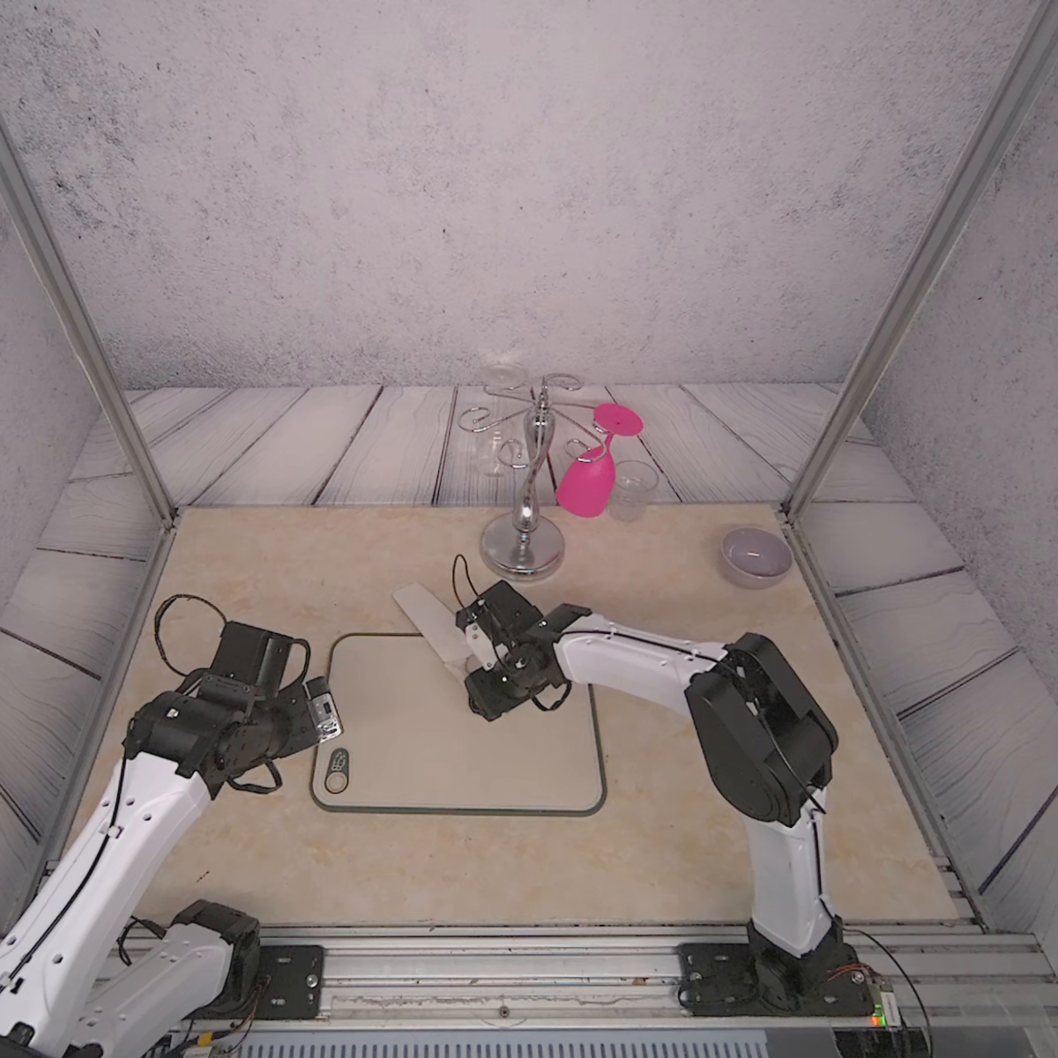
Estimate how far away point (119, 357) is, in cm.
103.9
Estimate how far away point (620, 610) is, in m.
1.11
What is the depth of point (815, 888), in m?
0.60
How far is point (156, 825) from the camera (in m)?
0.47
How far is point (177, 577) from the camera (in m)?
1.14
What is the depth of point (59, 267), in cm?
90.7
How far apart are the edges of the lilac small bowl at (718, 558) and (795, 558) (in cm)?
13.3
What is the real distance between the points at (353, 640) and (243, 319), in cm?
51.3
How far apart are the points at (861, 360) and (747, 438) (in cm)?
20.2
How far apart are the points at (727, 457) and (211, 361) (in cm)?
89.5
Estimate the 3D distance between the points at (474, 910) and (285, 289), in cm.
86.9
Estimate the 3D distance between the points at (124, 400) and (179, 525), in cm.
25.0
